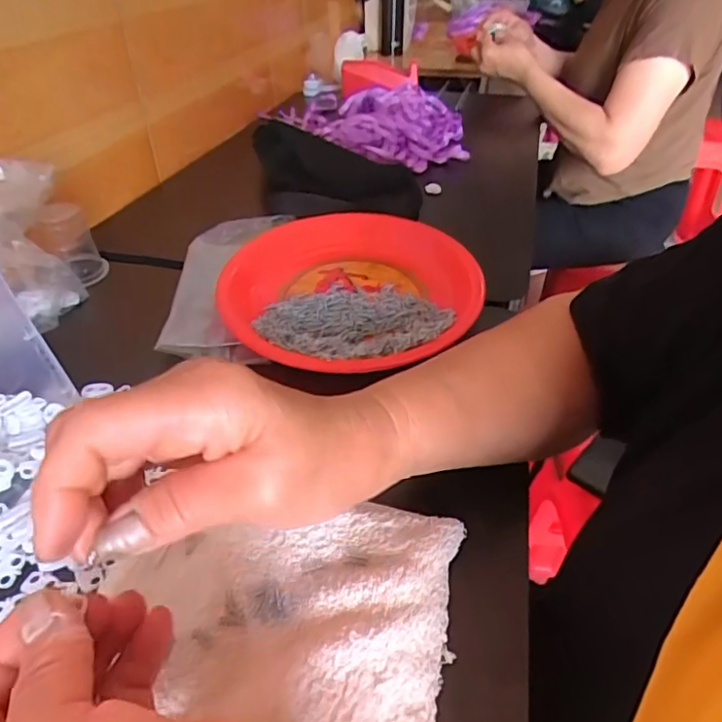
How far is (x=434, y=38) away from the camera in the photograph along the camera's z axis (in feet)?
5.767

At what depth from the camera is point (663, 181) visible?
1.089 metres

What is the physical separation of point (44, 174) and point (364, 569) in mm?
427

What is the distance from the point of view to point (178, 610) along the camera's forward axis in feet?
0.895

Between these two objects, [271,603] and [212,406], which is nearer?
[212,406]

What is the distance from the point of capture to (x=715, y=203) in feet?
6.470

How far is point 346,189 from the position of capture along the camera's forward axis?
601 millimetres

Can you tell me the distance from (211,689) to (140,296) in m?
0.431

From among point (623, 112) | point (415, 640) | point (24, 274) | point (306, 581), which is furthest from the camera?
point (623, 112)

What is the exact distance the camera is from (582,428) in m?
0.347

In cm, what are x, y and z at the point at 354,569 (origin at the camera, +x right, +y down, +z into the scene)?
(-0.3, 10.6, 28.4)

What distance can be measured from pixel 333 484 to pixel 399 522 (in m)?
0.107

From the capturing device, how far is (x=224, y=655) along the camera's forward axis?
256 mm

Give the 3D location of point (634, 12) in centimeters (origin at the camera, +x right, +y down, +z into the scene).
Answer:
(45.5, -58.0, 92.6)

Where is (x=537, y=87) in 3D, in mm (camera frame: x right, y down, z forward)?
(323, -501, 1019)

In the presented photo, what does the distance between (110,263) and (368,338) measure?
11.55 inches

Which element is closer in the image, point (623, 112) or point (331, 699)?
point (331, 699)

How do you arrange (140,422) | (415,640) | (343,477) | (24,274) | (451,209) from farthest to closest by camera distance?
(451,209)
(24,274)
(415,640)
(343,477)
(140,422)

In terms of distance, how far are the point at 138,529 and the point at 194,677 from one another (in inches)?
3.56

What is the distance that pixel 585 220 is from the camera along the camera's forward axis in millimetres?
1124

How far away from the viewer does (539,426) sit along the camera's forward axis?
12.71 inches

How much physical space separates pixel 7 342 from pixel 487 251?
69.0cm

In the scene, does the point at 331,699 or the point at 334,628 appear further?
the point at 334,628
